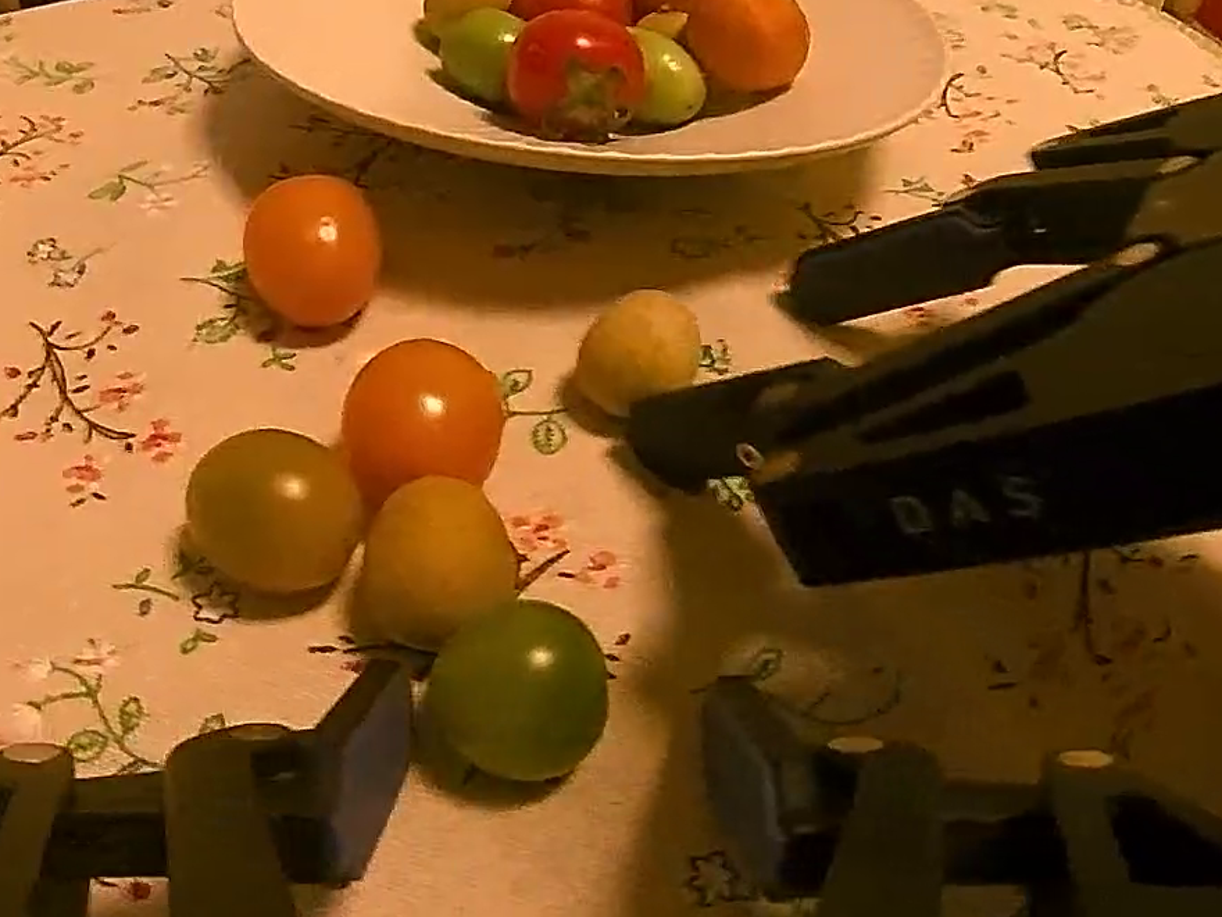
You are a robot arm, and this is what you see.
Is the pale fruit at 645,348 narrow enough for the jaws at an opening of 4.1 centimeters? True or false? True
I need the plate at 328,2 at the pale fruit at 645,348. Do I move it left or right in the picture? Right
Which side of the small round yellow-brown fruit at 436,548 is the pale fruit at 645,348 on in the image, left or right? Right
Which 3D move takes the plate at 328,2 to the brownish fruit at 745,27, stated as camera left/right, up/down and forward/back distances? Right 12.3 centimeters / down 1.9 centimeters / back 2.1 centimeters
